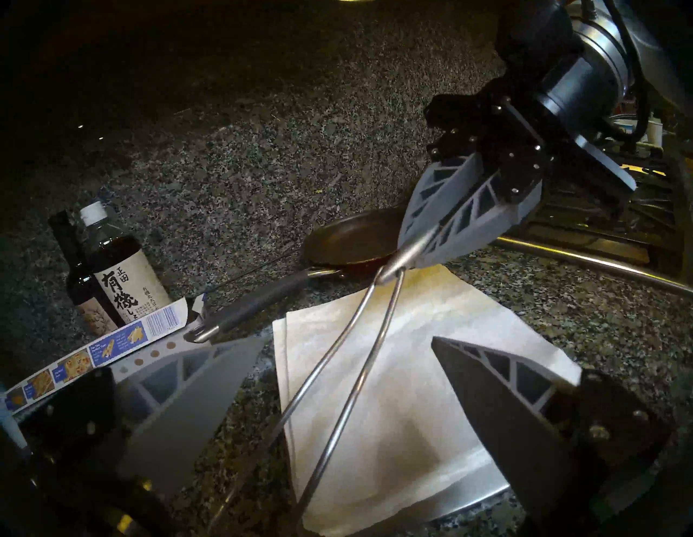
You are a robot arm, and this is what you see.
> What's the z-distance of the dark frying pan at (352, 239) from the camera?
Approx. 45.1 centimetres.
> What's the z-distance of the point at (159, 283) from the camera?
Approx. 33.0 centimetres.
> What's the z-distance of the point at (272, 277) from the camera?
Approx. 44.9 centimetres.
